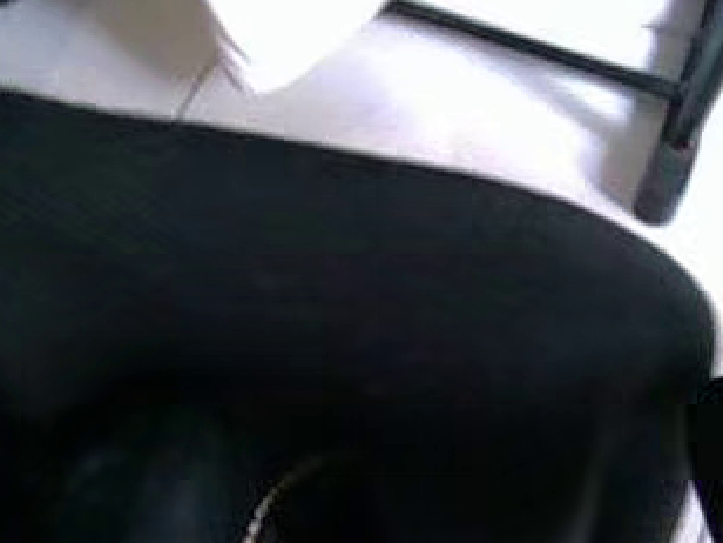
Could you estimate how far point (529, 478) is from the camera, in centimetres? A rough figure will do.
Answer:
11 cm
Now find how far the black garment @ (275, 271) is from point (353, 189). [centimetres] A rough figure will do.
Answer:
1 cm
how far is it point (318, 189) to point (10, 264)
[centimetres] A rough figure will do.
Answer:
3 cm
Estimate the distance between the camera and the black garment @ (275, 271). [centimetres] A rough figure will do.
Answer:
9 cm
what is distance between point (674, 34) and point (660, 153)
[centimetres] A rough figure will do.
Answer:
13 cm
